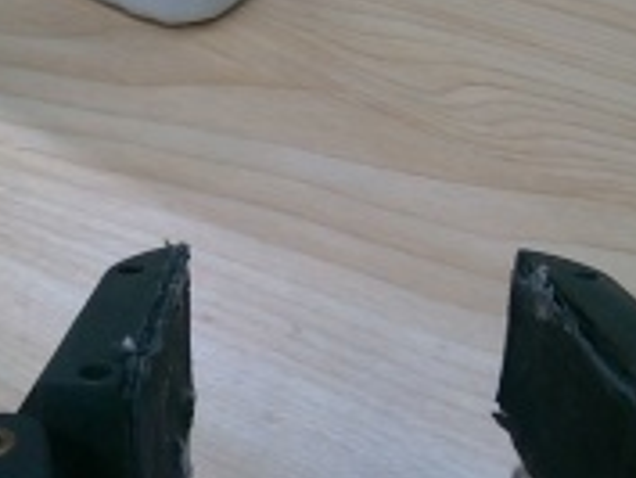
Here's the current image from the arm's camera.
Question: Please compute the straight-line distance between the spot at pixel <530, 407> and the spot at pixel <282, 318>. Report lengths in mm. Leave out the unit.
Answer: 88

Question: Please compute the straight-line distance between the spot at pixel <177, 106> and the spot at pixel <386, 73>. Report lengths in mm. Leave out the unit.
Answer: 61

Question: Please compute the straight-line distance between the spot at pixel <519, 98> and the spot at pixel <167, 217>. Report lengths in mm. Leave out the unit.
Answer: 107

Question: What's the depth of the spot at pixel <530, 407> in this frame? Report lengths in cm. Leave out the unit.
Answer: 9.7

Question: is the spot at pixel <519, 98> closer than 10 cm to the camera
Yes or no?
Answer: No.

